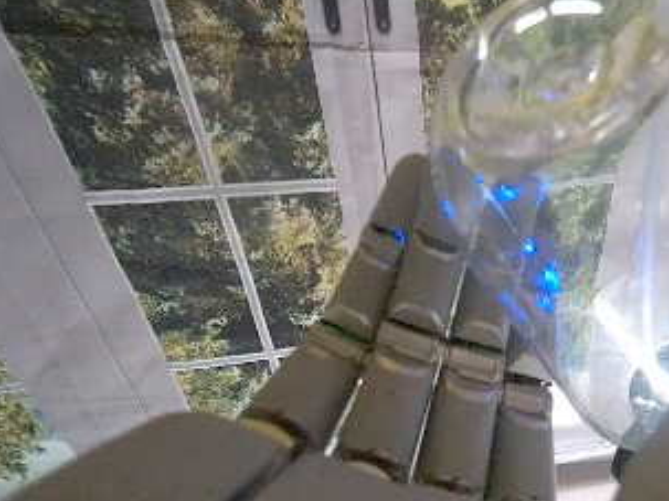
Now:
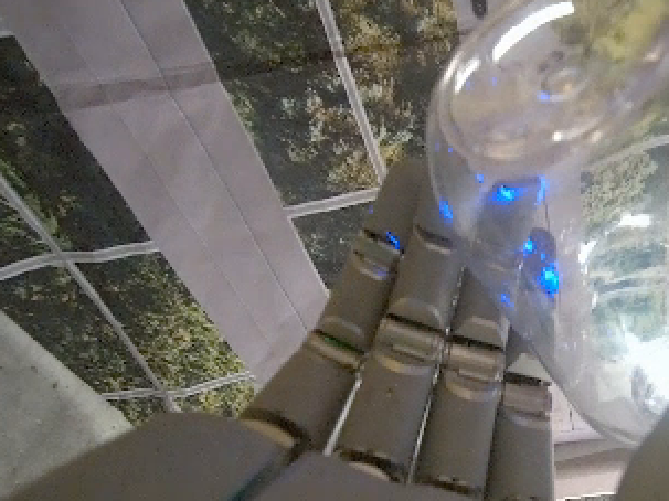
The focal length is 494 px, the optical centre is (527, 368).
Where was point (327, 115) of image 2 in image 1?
[149, 98]
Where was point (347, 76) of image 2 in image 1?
[177, 61]
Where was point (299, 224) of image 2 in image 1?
[102, 213]
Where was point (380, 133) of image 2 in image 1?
[214, 128]
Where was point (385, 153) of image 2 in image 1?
[218, 150]
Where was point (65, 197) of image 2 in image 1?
out of view
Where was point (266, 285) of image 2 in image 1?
[50, 280]
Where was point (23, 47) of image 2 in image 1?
out of view
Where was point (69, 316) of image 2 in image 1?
out of view
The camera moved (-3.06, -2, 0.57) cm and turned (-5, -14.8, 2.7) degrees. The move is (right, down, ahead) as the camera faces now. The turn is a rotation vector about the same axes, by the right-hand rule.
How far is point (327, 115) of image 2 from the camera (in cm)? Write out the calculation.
Same point in image 1: (149, 98)
Lens distortion: small, but non-square pixels can throw off triangulation
Depth by eye: about 49.6 cm
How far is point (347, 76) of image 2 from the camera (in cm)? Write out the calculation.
Same point in image 1: (177, 61)
Lens distortion: small, but non-square pixels can throw off triangulation
Depth by eye: about 47.7 cm
